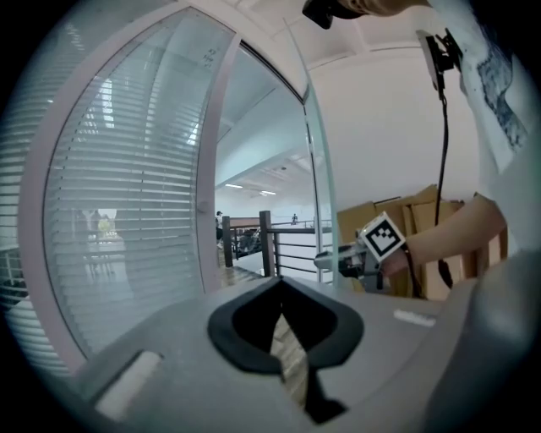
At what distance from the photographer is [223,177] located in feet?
8.60

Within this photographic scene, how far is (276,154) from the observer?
1.74 metres

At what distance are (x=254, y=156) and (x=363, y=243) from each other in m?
2.15

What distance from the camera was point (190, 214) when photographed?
10.65 inches

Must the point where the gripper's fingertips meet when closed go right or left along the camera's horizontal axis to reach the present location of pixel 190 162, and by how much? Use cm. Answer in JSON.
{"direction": "left", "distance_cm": 21.6}

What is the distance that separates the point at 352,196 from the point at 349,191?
1.86 inches

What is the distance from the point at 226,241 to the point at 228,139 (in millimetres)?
2283

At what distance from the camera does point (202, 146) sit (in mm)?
293

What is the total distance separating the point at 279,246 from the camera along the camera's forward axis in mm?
1806

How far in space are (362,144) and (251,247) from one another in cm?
299.4

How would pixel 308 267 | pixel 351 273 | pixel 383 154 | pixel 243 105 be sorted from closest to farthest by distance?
pixel 351 273 → pixel 383 154 → pixel 308 267 → pixel 243 105

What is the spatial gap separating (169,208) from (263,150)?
1982 mm

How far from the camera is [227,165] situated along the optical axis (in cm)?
253.6

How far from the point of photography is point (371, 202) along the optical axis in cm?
75.2

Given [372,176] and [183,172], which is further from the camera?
[372,176]

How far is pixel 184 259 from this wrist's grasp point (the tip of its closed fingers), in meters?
0.26

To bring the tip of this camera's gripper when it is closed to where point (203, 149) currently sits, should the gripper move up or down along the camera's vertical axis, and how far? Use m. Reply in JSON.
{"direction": "up", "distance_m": 0.230}

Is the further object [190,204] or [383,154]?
[383,154]

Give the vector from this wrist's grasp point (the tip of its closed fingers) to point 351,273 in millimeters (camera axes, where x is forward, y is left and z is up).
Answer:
(134, -165, -78)

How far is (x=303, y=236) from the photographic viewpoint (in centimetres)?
161.7

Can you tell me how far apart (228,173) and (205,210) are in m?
2.49

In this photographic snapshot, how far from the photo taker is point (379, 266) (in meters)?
0.20

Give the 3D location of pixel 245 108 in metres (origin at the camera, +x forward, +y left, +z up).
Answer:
(2.096, 0.566, 2.143)

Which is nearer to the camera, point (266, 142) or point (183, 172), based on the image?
point (183, 172)

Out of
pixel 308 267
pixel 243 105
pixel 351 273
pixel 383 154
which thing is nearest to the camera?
pixel 351 273

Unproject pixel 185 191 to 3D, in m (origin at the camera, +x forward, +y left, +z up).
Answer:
(0.263, 0.208, 0.055)

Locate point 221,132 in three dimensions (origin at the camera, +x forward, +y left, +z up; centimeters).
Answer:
(258.7, 124.8, 196.1)
